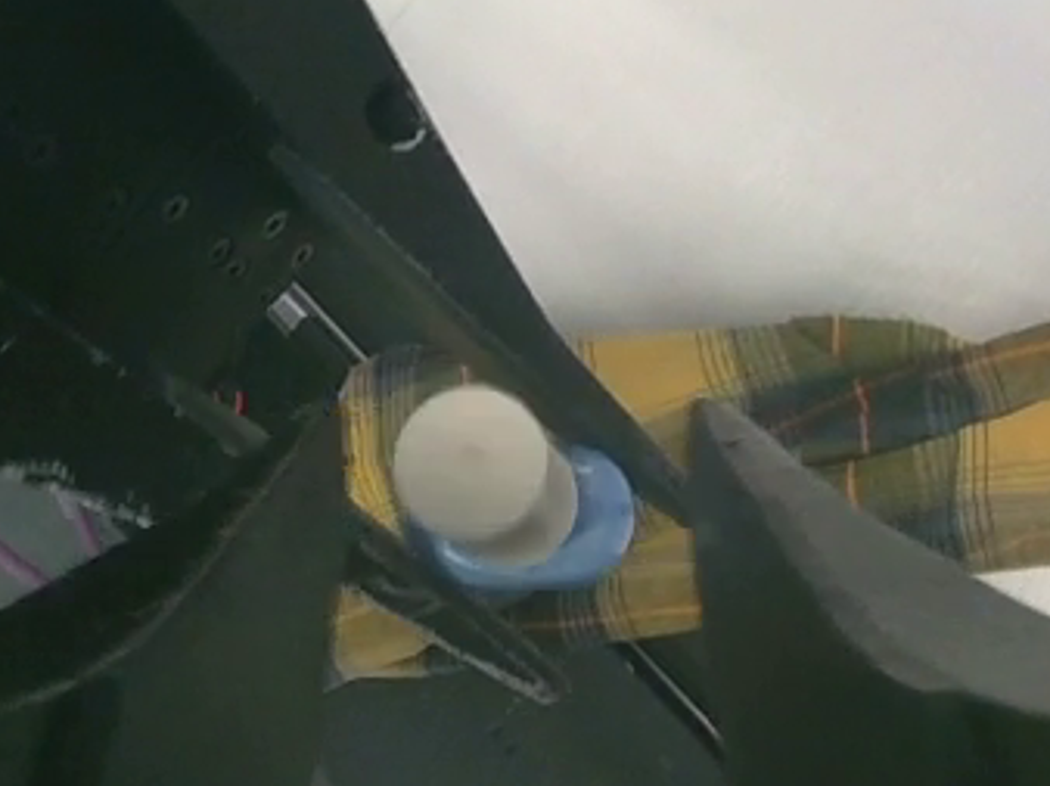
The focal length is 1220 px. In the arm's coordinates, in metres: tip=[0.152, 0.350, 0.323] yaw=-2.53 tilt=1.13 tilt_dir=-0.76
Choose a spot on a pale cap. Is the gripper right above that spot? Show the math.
Pale cap: at (483, 464)
Spot straight below the gripper: (579, 438)
Error right in the image ≈ -0.010 m
Error up in the image ≈ -0.004 m
Image right, in the arm's axes = (cos(yaw), sin(yaw)) = (cos(-2.53), sin(-2.53)) = (-0.819, -0.574)
Image up, in the arm's axes = (-sin(yaw), cos(yaw)) = (0.574, -0.819)
Move = error right × image right + error up × image up = -0.010 × (-0.819, -0.574) + (-0.004) × (0.574, -0.819) = (0.006, 0.009) m
Goal = tip + move = (0.152, 0.350) + (0.006, 0.009) = (0.158, 0.359) m
Distance to move = √(0.006² + 0.009²) = 0.011 m
Lined up (within 0.02 m)? 0.011 < 0.02, so yes
